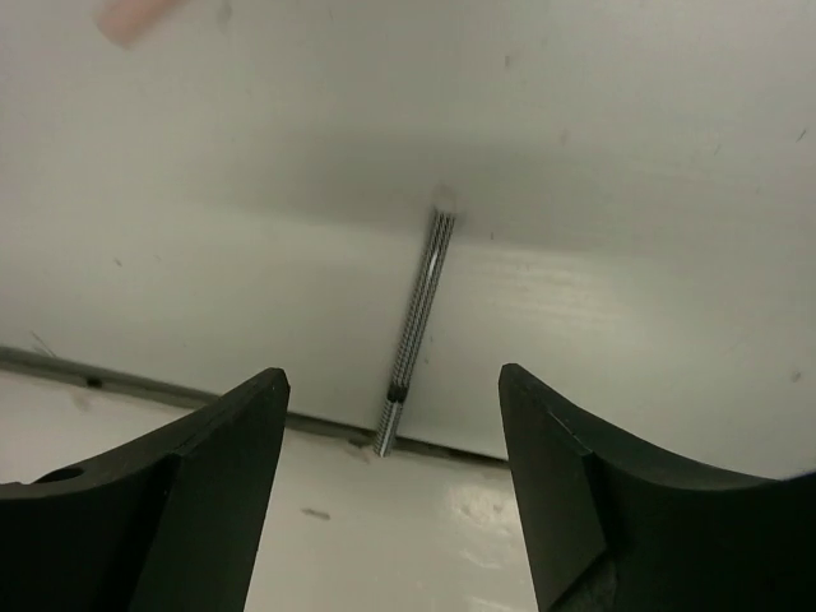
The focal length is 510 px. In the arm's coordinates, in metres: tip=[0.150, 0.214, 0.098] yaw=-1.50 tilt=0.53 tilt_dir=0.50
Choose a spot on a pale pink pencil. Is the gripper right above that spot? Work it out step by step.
Pale pink pencil: at (123, 19)
Where the gripper would land: (438, 289)
Offset right in the picture ≈ -0.126 m
Offset up in the picture ≈ 0.105 m
Picture right, in the arm's axes = (cos(yaw), sin(yaw)) = (cos(-1.50), sin(-1.50)) = (0.071, -0.997)
Picture up, in the arm's axes = (-sin(yaw), cos(yaw)) = (0.997, 0.071)
Move = offset right × picture right + offset up × picture up = -0.126 × (0.071, -0.997) + 0.105 × (0.997, 0.071) = (0.096, 0.133) m
Target = tip + move = (0.150, 0.214) + (0.096, 0.133) = (0.246, 0.347) m
Length of the move = √(0.096² + 0.133²) = 0.164 m
Lined up (within 0.02 m)? 0.164 ≥ 0.02, so no
